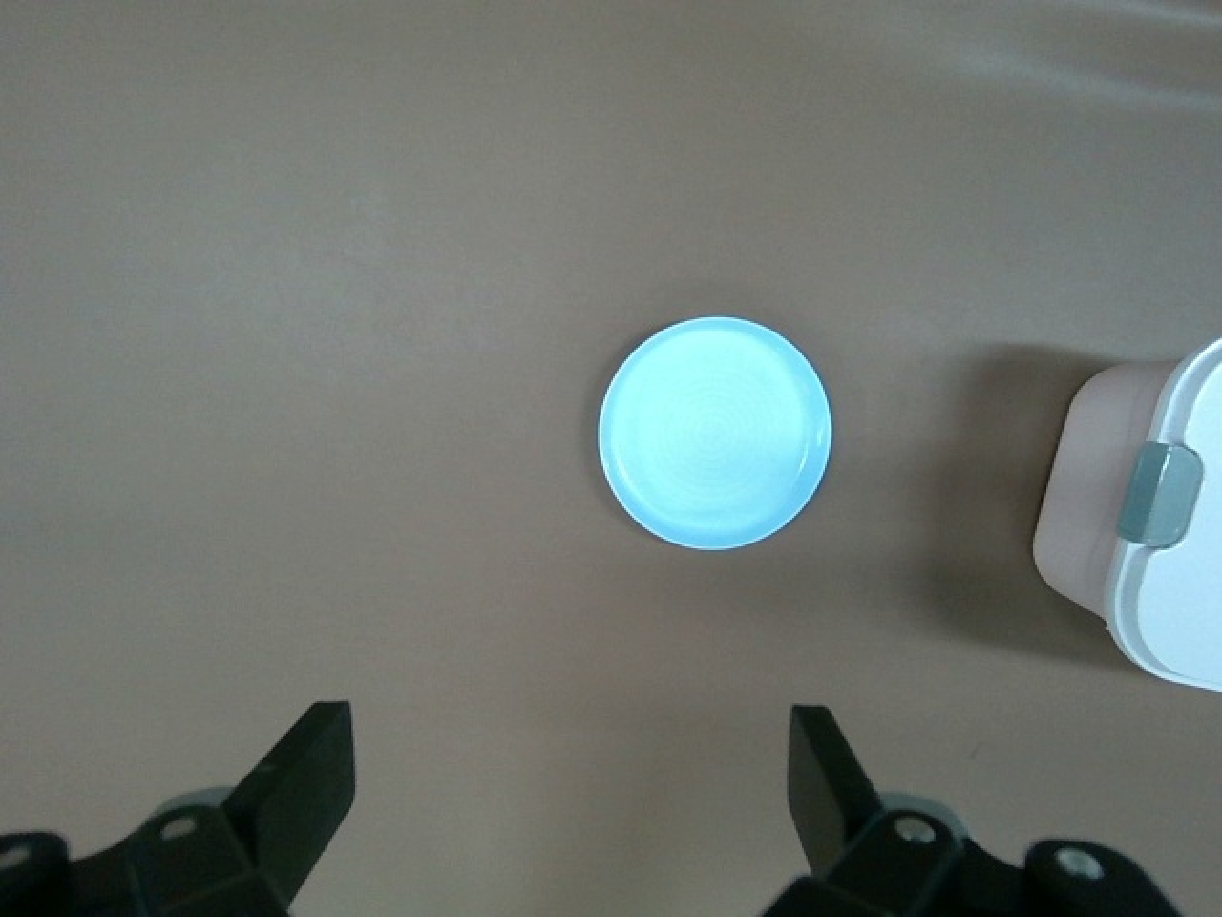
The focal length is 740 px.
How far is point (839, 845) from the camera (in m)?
0.116
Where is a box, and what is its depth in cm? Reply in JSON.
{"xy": [1165, 535], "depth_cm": 46.7}
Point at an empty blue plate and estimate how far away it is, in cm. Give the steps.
Location: (718, 434)
Edges: (598, 433), (831, 433)
Apparent span = 831 - 598 = 233 px
Real span ~ 18.7 cm
Distance = focal length * real span / apparent span = 740 * 18.7 / 233 = 59.4 cm
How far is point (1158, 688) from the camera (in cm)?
64.8
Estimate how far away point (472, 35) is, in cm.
56.0
